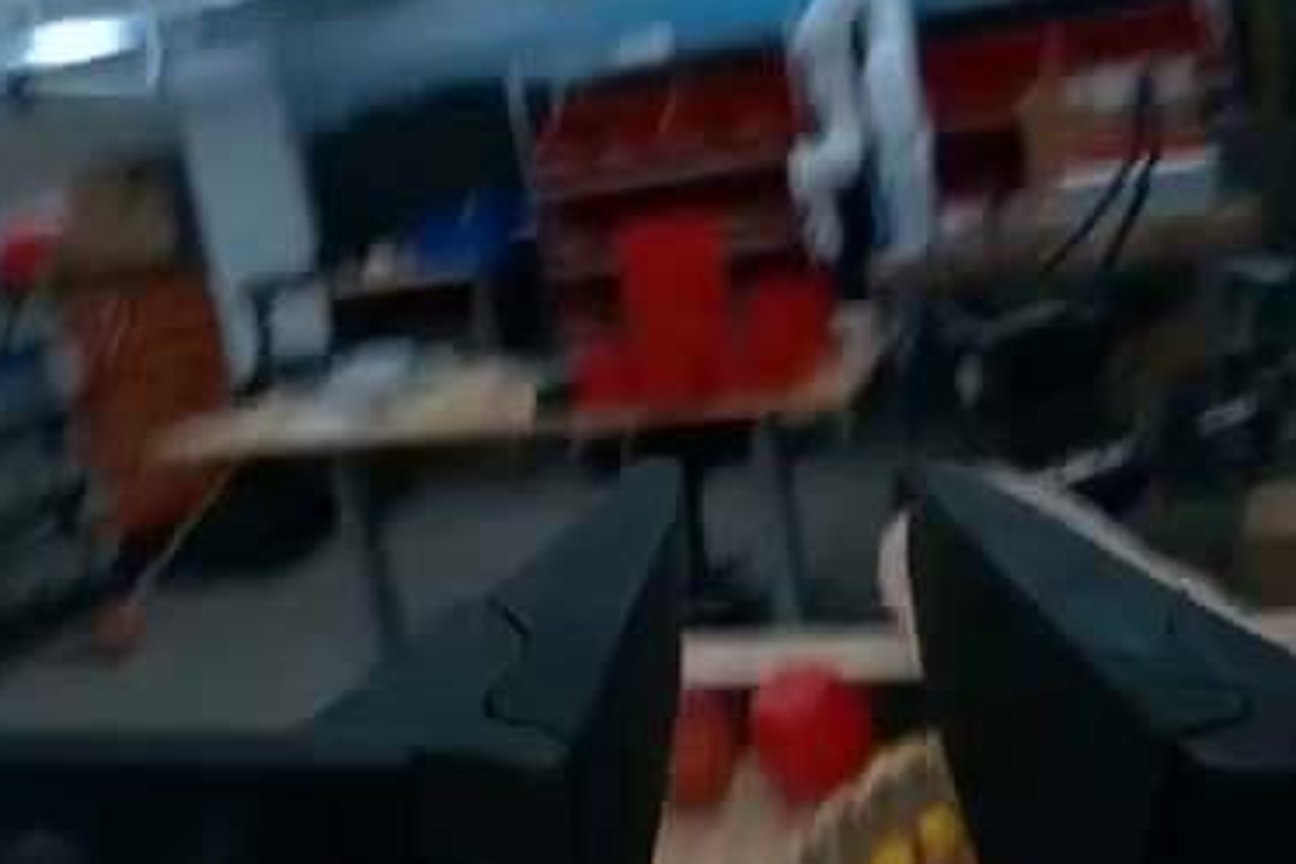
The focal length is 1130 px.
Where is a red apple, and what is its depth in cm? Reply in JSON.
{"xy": [708, 726], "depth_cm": 74.4}
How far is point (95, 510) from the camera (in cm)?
392.2
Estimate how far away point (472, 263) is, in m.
4.294
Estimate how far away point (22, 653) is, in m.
3.518
